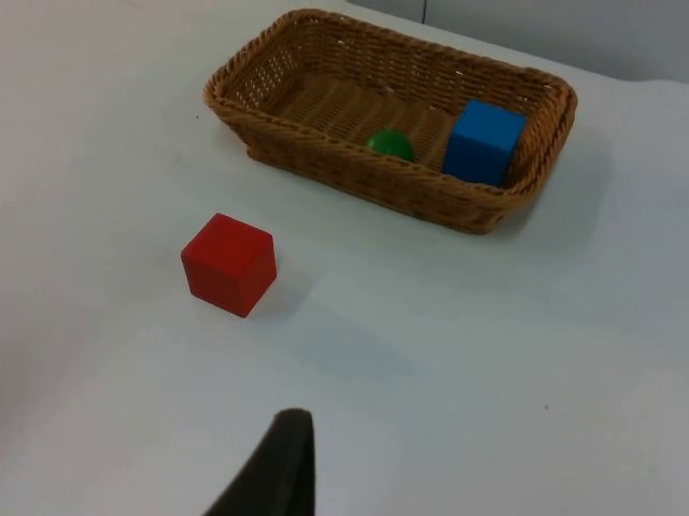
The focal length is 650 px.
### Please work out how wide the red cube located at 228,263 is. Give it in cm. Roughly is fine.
about 7 centimeters

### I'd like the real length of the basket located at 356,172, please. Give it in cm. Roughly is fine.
about 30 centimeters

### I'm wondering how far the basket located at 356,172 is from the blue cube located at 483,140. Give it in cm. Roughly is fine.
about 10 centimeters

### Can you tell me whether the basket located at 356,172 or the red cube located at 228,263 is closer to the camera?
the red cube

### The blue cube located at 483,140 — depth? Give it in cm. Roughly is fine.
about 52 centimeters

